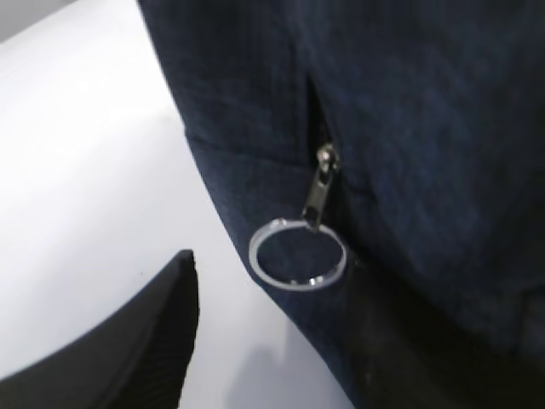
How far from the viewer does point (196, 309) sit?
11.7 cm

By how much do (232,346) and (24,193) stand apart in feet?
0.69

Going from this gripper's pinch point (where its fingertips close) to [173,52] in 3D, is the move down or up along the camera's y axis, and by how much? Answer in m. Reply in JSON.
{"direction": "up", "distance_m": 0.054}

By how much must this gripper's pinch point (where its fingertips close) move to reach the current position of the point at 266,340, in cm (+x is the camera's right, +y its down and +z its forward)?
(-0.2, 3.6, 5.1)

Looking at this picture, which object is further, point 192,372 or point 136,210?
point 136,210

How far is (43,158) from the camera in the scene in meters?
0.33

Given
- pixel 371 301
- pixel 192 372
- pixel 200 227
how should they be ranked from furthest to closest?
pixel 200 227, pixel 192 372, pixel 371 301

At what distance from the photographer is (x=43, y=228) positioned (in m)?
0.26

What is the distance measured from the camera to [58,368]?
0.07 meters

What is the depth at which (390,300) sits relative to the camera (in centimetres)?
8.9

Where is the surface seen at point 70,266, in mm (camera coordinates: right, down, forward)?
(-114, 43, 235)

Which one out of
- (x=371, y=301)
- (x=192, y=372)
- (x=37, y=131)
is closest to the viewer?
(x=371, y=301)

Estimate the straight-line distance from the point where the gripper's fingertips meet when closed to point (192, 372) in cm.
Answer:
7.8

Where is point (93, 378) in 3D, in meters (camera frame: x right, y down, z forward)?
(-0.027, 0.029, 0.064)

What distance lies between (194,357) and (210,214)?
8.1cm

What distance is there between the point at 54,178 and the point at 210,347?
0.640ft

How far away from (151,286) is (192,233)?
0.13 metres

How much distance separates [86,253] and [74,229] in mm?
25

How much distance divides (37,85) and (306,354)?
1.345 ft

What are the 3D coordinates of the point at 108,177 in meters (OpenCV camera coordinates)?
(-0.113, -0.008, 0.286)

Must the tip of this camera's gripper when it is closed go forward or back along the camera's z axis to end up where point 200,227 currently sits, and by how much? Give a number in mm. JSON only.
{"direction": "forward", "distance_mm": 108}

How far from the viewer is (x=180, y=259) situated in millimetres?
112

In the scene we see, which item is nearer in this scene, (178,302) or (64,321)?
(178,302)

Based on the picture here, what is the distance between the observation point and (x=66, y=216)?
267 millimetres

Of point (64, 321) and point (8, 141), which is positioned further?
point (8, 141)

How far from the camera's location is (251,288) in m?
0.19

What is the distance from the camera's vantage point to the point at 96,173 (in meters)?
0.29
